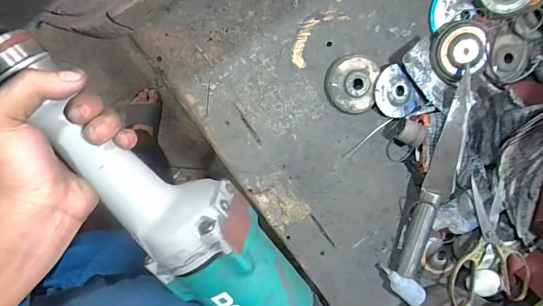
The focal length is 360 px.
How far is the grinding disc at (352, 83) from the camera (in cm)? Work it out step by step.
Endpoints: (352, 53), (352, 114)
Real size ~ 8.5 cm
Size in pixels = 114 - 53 = 61 px
Distance from the camera = focal length * real size / size in pixels = 360 * 8.5 / 61 = 50.2 cm
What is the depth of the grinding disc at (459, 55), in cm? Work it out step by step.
Endpoints: (454, 21), (454, 83)
Real size ~ 8.9 cm
Size in pixels = 83 - 21 = 62 px
Distance from the camera = focal length * real size / size in pixels = 360 * 8.9 / 62 = 51.7 cm
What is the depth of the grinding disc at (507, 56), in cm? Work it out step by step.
Endpoints: (507, 33), (507, 84)
Real size ~ 7.4 cm
Size in pixels = 84 - 33 = 51 px
Distance from the camera = focal length * real size / size in pixels = 360 * 7.4 / 51 = 52.2 cm
